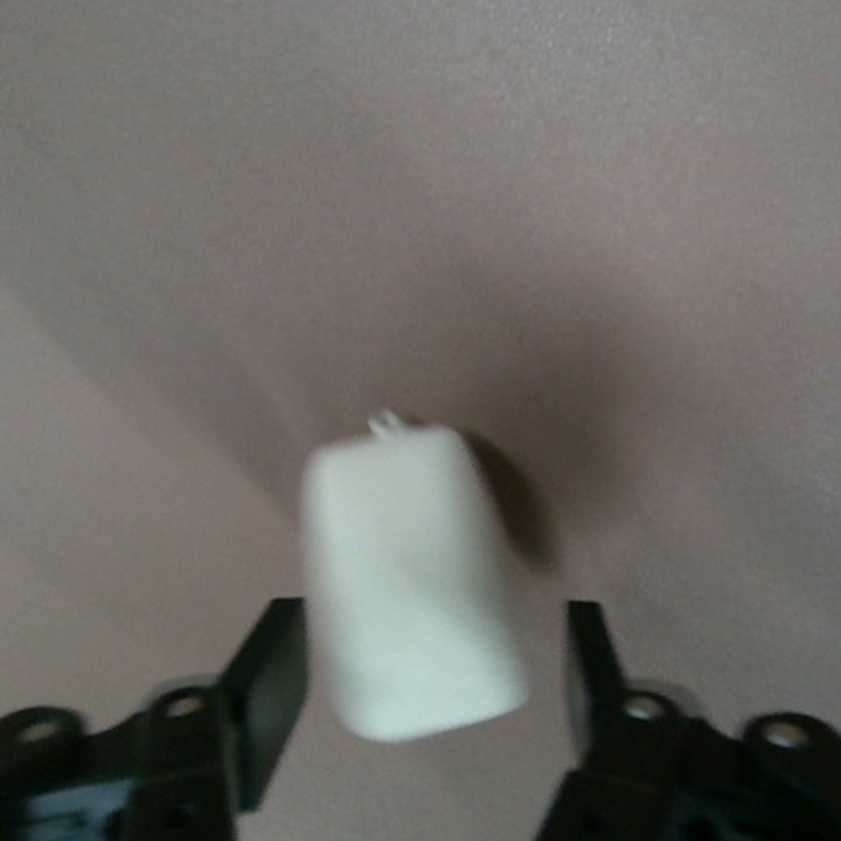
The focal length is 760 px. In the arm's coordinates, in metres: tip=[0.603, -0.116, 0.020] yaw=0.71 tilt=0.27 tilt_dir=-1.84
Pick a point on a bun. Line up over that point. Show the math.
Bun: at (410, 580)
Spot straight below the gripper: (432, 667)
Gap right in the picture: about -0.002 m
Gap up in the picture: about 0.023 m
Picture right, in the arm's axes = (cos(yaw), sin(yaw)) = (cos(0.71), sin(0.71)) = (0.758, 0.652)
Picture up, in the arm's axes = (-sin(yaw), cos(yaw)) = (-0.652, 0.758)
Move = gap right * picture right + gap up * picture up = -0.002 * (0.758, 0.652) + 0.023 * (-0.652, 0.758) = (-0.017, 0.016) m
Goal = tip + move = (0.603, -0.116) + (-0.017, 0.016) = (0.586, -0.100) m
Distance to move = sqrt((-0.017)^2 + 0.016^2) = 0.023 m
Lined up before the move (within 0.02 m)? 0.023 >= 0.02, so no
